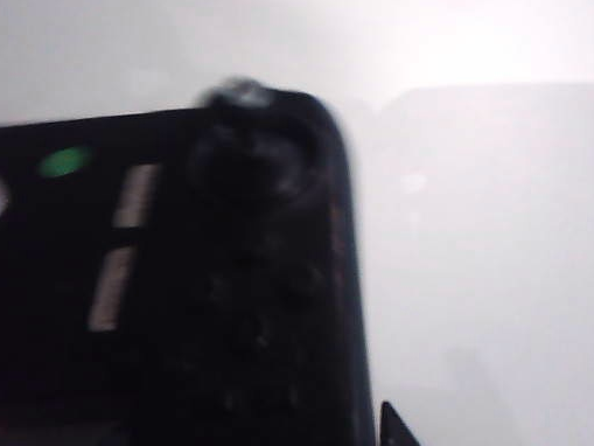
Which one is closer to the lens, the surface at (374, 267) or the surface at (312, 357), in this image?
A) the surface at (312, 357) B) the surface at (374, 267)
A
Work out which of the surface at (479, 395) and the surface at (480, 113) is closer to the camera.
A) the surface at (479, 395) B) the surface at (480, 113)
A
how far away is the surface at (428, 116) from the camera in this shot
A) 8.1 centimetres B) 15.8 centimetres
B
